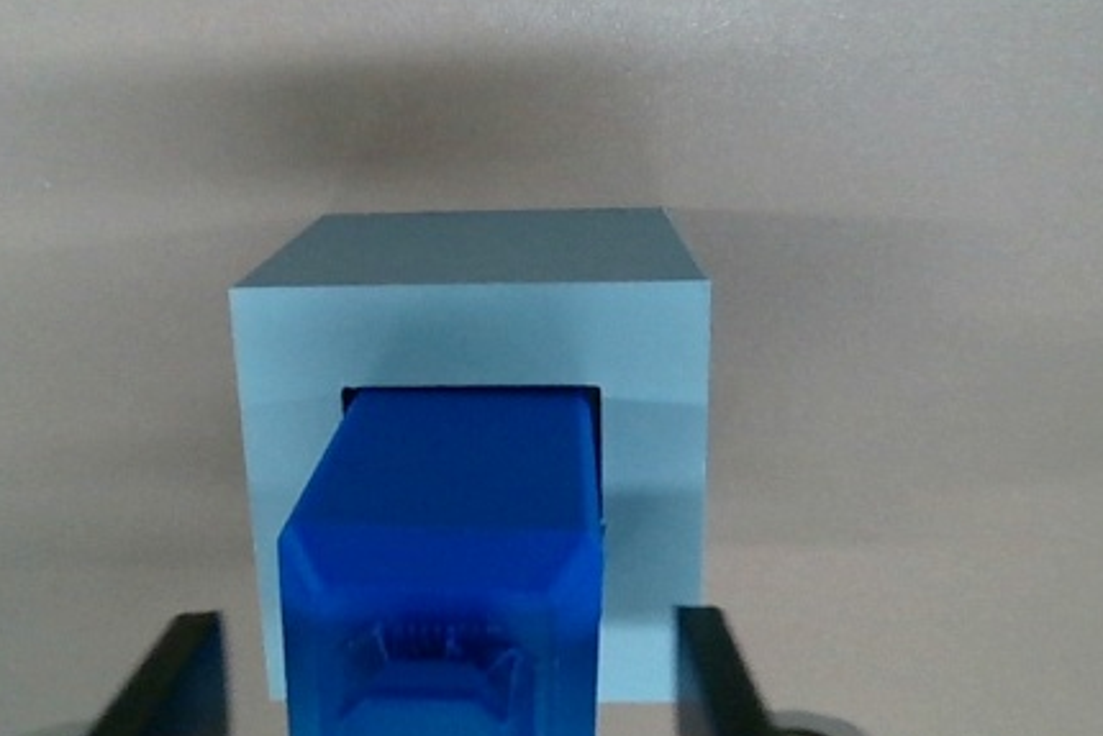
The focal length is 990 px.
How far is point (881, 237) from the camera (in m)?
0.258
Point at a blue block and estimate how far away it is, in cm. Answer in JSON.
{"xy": [442, 550], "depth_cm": 13.9}
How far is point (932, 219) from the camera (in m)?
0.257
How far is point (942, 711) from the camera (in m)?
0.292
